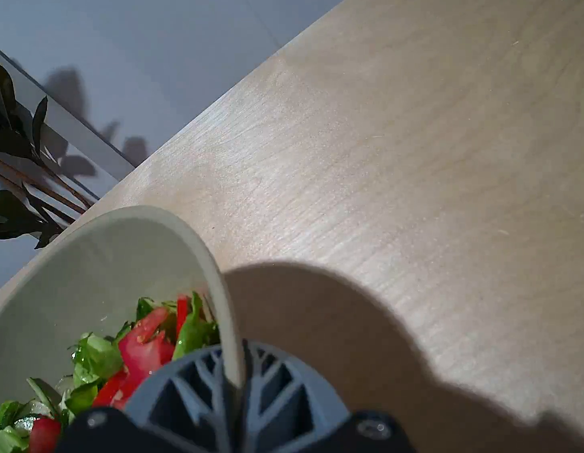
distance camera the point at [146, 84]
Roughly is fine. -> about 142 centimetres
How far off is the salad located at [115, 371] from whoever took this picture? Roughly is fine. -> about 14 centimetres
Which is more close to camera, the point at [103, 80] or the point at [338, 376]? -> the point at [338, 376]
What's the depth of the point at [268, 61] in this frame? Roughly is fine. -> about 39 centimetres
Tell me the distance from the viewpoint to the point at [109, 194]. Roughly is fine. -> about 45 centimetres
